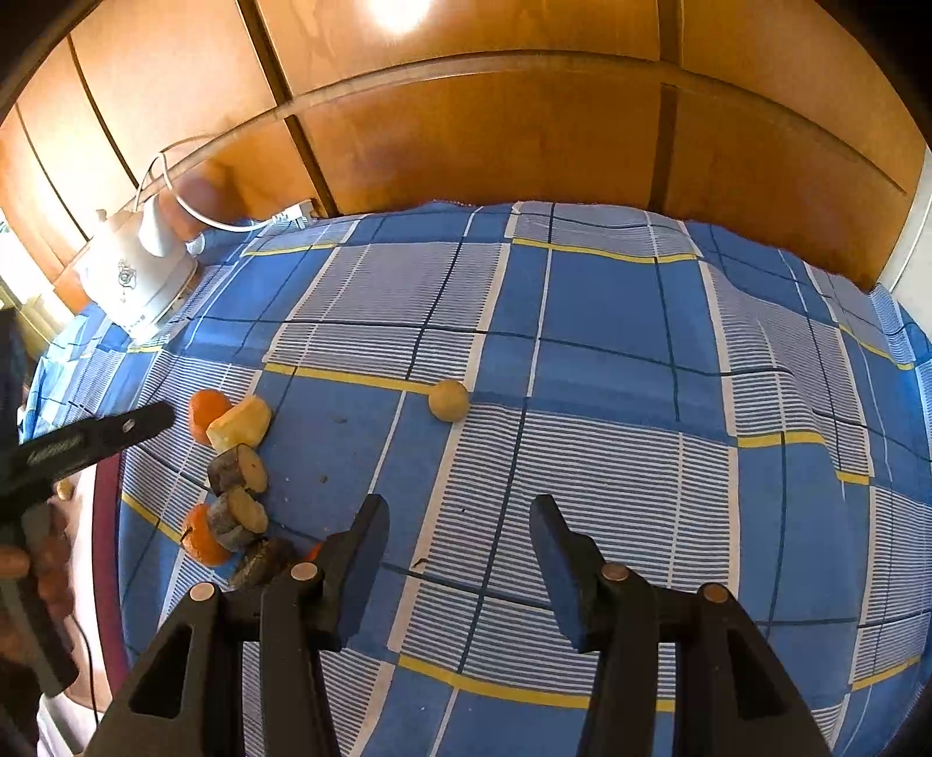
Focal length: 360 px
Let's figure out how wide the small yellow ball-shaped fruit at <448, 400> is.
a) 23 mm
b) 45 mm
a
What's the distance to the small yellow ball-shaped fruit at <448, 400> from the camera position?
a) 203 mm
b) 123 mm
a
